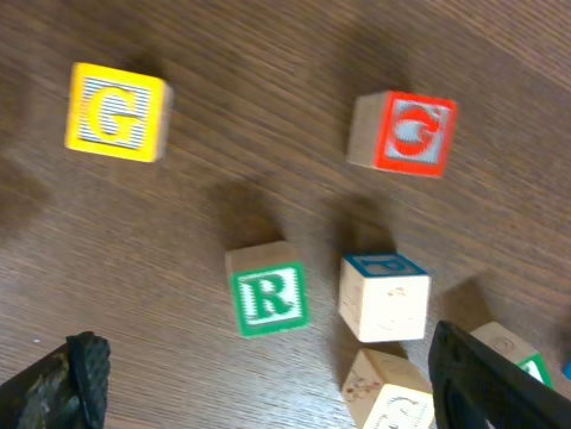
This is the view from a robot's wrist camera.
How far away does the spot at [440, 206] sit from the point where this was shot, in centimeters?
approx. 20.0cm
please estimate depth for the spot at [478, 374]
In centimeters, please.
approx. 7.3cm
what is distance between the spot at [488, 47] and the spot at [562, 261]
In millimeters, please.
approx. 123mm
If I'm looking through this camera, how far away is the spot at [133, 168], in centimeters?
approx. 16.7cm
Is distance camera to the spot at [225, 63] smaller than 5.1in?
no
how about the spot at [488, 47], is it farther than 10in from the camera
no
